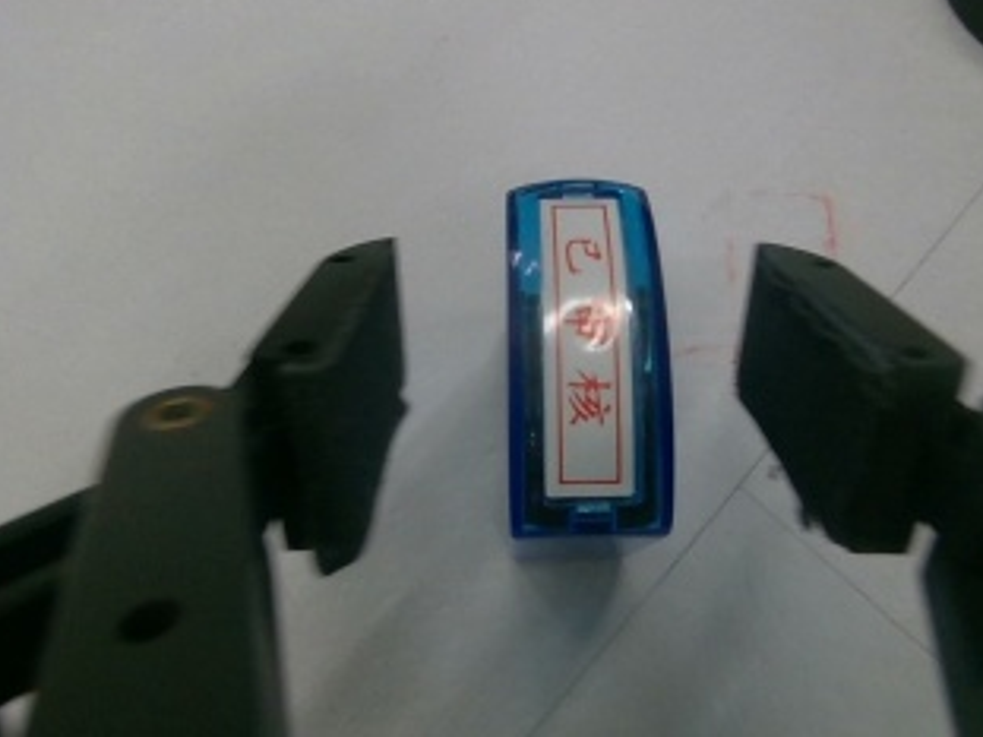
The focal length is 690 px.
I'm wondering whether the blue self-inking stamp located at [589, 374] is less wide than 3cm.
yes
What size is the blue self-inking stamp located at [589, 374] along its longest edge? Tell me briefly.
Somewhere around 4.5cm.
